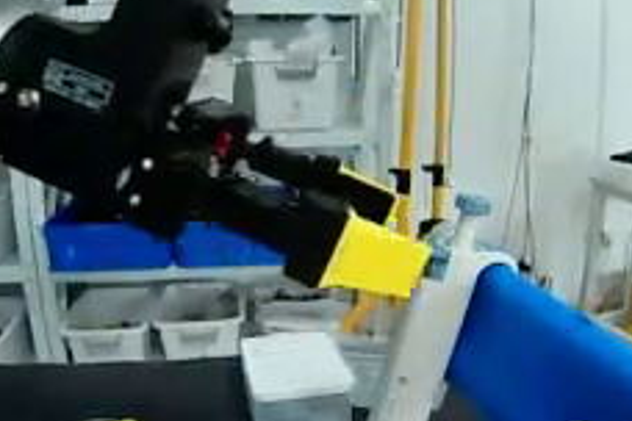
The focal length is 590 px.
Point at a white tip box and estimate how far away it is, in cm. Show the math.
Pixel: (295, 389)
Opposite edges: (248, 389), (353, 389)
Apparent size = 353 - 248 = 105 px
Actual size ≈ 10.6 cm
Distance from the camera = focal length * actual size / apparent size = 590 * 10.6 / 105 = 59.6 cm
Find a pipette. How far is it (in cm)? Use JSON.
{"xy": [406, 383], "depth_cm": 30.0}
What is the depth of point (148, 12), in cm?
19.8
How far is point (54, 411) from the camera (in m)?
0.597
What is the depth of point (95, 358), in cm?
179.6
